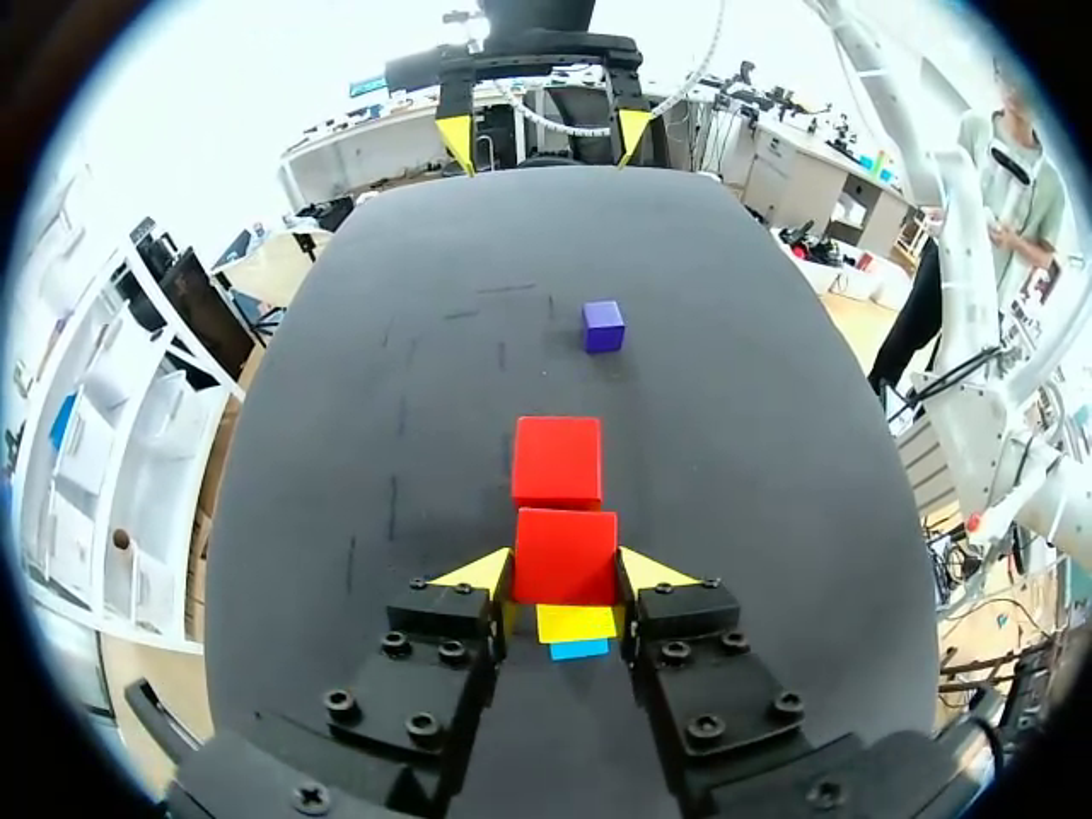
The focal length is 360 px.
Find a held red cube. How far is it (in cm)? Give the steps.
Pixel: (567, 555)
Endpoints: (513, 556), (616, 559)
Size in the image = √((616 − 513)² + (559 − 556)²) = 103 px
Actual size ≈ 3.0 cm
Distance = focal length × actual size ÷ size in the image = 360 × 3.0 ÷ 103 = 10.5 cm
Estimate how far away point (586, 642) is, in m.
0.161
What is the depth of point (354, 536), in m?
0.218
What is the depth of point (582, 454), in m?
0.122
